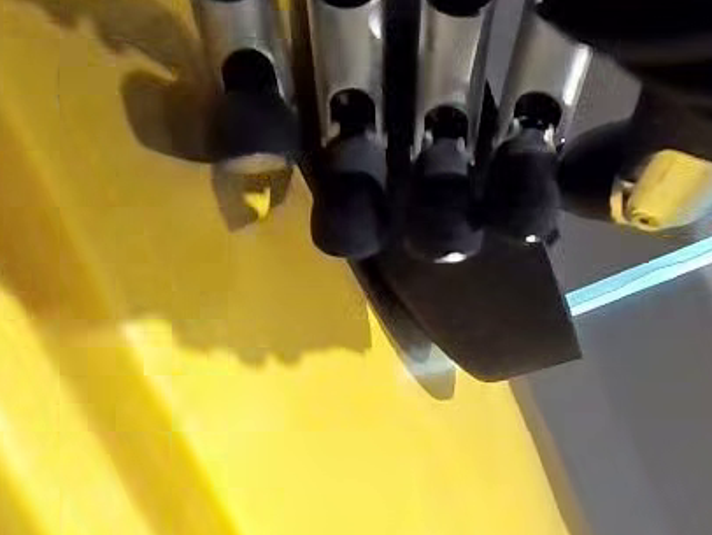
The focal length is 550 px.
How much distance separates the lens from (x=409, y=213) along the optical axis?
0.324 ft

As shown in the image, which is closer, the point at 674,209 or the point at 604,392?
the point at 674,209

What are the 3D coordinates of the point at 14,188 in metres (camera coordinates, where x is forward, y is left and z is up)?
(0.065, 0.037, 0.008)

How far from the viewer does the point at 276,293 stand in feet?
0.34

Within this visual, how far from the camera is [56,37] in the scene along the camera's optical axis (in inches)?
3.15

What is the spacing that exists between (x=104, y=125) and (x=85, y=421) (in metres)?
0.04

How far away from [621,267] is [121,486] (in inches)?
30.58

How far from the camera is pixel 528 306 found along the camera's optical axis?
14.2 centimetres

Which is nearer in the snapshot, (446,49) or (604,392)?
(446,49)

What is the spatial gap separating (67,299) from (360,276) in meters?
0.09

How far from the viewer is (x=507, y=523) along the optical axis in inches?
7.78

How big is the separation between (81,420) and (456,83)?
7.3 centimetres

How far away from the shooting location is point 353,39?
3.49 inches

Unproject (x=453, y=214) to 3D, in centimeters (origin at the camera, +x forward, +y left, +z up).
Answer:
(9.6, -1.7, 0.9)

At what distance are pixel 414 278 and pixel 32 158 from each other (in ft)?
0.30

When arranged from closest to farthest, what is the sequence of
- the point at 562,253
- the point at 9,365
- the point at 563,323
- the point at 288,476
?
1. the point at 9,365
2. the point at 288,476
3. the point at 563,323
4. the point at 562,253

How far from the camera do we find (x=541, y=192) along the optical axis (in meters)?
0.09

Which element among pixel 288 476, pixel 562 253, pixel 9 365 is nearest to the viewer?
pixel 9 365

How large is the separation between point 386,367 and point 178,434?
82 millimetres

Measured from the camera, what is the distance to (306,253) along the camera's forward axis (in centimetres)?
12.5

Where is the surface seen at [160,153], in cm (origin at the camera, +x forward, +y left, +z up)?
(9.0, 3.0, 1.7)

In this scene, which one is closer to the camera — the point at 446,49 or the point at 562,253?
the point at 446,49

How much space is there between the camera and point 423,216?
3.81 inches
